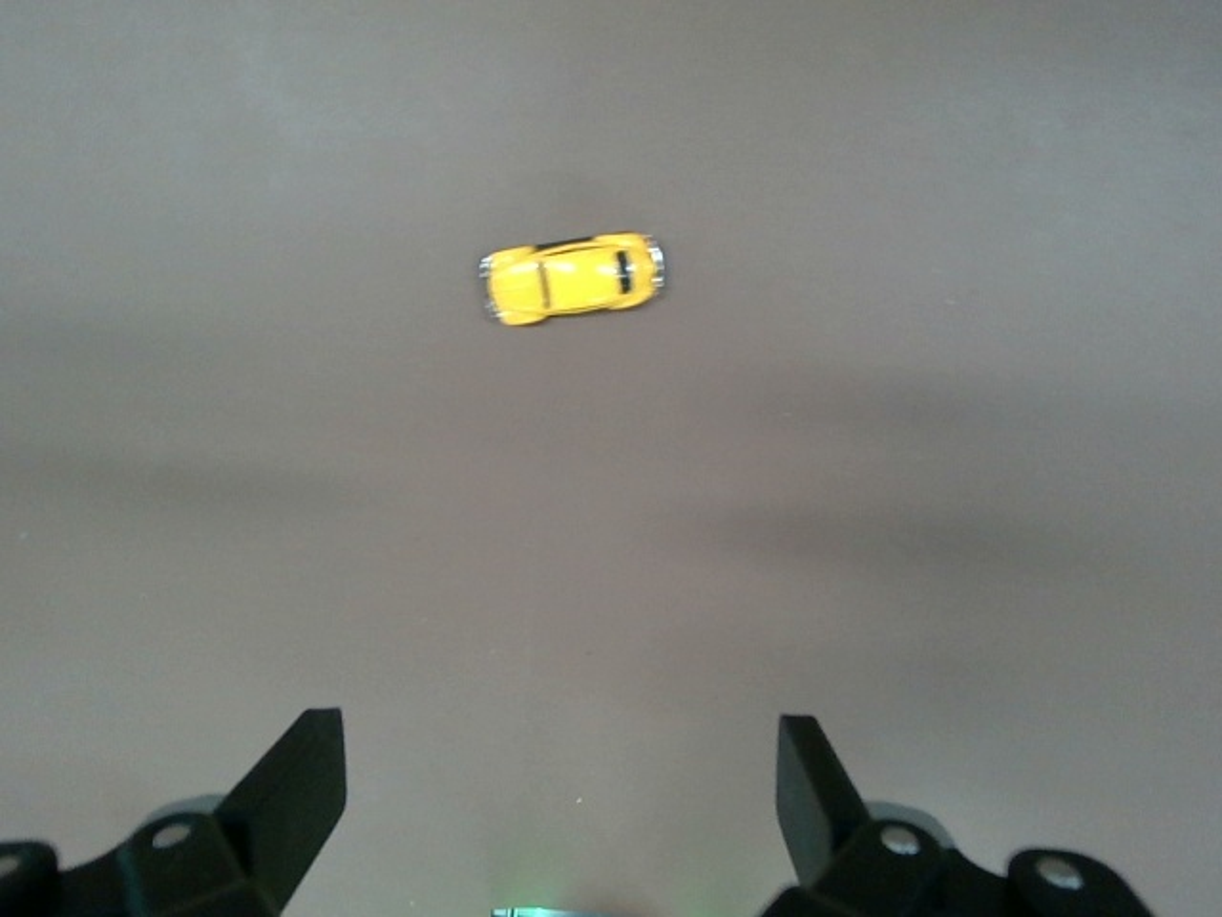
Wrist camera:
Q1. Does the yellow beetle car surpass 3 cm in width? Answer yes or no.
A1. Yes

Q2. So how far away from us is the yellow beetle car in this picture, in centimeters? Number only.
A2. 45.1

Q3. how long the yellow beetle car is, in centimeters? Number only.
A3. 11.2

